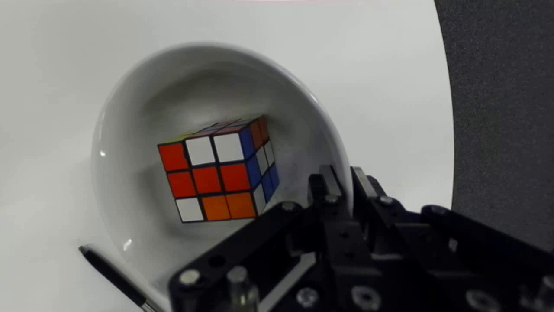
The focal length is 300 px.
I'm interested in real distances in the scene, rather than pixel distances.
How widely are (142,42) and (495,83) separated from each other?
1629 mm

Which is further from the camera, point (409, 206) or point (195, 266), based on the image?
point (409, 206)

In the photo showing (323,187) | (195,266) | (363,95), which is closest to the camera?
(195,266)

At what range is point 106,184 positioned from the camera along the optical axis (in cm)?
18.1

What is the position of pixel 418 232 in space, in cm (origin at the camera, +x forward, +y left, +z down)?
(9.9, -4.9, 2.6)

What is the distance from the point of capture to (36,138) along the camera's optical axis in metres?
0.214

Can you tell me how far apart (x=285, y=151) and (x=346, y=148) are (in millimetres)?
113

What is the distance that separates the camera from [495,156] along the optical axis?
1486 mm

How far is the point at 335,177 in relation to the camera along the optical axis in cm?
15.6

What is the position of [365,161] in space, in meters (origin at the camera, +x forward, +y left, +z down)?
(0.318, -0.100, 0.006)

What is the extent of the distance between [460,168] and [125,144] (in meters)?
1.590

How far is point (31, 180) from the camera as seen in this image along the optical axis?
22.0 centimetres

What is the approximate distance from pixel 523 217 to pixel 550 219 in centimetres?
26.8

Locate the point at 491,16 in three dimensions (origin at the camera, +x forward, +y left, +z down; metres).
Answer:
(1.270, -0.935, -0.594)

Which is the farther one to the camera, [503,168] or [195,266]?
[503,168]

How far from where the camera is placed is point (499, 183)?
5.078 ft

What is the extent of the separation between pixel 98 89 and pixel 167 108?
2.57 inches

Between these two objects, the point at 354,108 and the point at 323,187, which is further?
the point at 354,108

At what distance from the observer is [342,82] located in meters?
0.286

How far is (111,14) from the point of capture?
0.693ft

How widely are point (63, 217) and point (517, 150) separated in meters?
1.941

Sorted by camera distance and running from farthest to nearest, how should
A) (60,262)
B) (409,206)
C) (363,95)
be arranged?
(409,206) > (363,95) > (60,262)

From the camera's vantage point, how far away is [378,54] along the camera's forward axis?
29.2 cm
